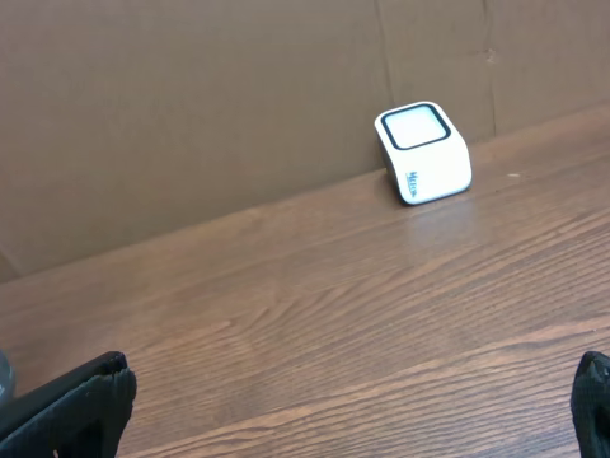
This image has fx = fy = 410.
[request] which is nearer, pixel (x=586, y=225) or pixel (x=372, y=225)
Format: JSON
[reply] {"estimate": "pixel (x=586, y=225)"}
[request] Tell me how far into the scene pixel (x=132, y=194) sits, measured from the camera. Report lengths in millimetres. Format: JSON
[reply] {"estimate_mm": 651}
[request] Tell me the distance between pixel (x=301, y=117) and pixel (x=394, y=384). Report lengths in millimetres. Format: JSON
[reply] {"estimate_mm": 416}
